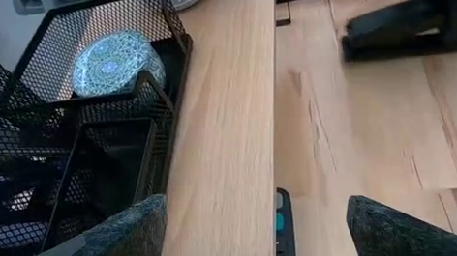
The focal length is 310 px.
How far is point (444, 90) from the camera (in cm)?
34.4
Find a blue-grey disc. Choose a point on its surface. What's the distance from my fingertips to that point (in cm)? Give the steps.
Where the fingertips would meet: pixel (261, 210), depth ~ 11.0 cm
Blue-grey disc: pixel (118, 65), depth ~ 20.9 cm
Forward = object depth - fingertip depth = 20.9 - 11.0 = 9.9 cm
Right of the fingertips ~ -8.6 cm
Down from the fingertips ~ -8.0 cm
Straight-line distance = sqrt(forward**2 + right**2 + down**2) = sqrt(9.9**2 + (-8.6)**2 + (-8.0)**2) = 15.4 cm
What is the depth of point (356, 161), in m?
0.331
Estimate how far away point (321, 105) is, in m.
0.376
